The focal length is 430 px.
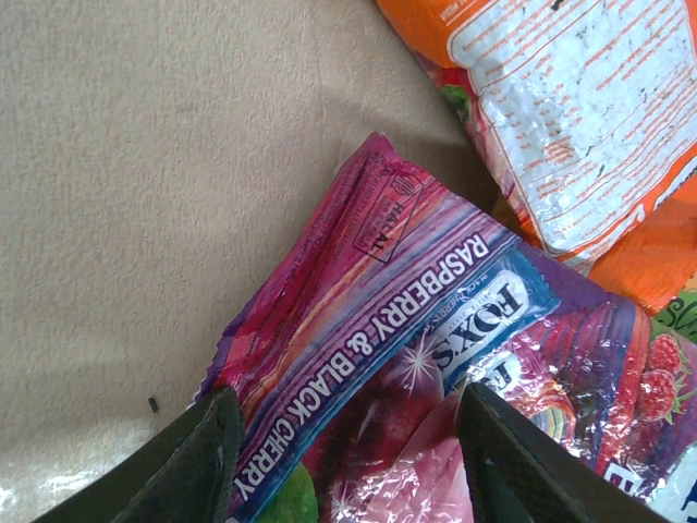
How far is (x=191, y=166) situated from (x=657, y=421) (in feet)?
0.414

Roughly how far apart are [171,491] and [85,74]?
0.254 feet

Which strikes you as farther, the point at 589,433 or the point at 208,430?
the point at 589,433

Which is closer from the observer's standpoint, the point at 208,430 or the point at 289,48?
the point at 208,430

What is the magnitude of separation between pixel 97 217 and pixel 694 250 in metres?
0.147

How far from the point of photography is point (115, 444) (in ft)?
0.315

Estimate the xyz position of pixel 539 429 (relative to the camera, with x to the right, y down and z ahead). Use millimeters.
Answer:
(33, 29, 72)

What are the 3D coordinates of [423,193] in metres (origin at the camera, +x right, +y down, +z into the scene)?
(0.017, -0.014, 0.090)

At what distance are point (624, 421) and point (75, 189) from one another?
133 millimetres

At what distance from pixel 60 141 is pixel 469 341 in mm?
91

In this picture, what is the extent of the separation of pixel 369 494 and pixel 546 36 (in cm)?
10.1

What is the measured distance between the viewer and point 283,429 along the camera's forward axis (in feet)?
0.289

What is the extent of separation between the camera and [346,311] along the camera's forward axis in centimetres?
8.8

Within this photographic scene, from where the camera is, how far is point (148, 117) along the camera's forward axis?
0.088 m

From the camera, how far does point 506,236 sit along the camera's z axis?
3.61 inches

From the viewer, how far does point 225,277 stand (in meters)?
0.101

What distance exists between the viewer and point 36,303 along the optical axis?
8.5cm

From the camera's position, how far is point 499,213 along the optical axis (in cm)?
11.9

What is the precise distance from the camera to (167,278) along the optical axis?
9.5 cm

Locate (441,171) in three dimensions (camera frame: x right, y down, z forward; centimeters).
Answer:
(2.8, -2.5, 12.2)
